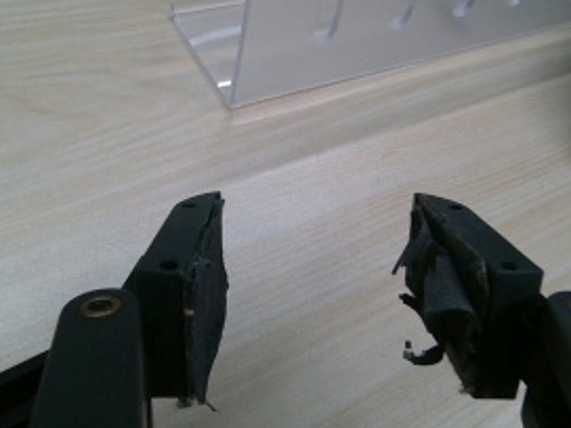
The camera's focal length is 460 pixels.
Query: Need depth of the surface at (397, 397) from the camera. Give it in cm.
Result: Approximately 13.9 cm.
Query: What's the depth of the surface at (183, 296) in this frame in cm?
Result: Approximately 7.2 cm.
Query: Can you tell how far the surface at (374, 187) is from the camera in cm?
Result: Approximately 18.2 cm.
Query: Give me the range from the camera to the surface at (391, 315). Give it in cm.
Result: Approximately 15.4 cm.
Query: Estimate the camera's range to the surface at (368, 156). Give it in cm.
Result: Approximately 19.0 cm.
